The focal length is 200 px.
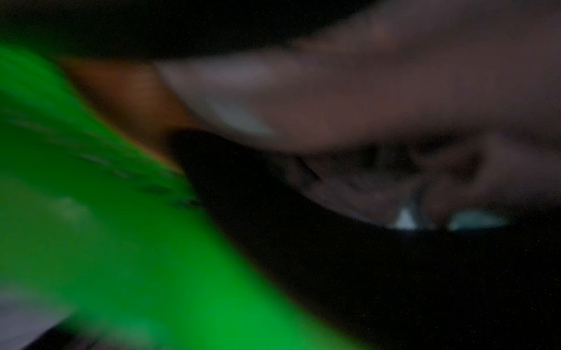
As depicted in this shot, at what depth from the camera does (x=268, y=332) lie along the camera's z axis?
6.2cm

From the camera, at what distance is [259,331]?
0.06m
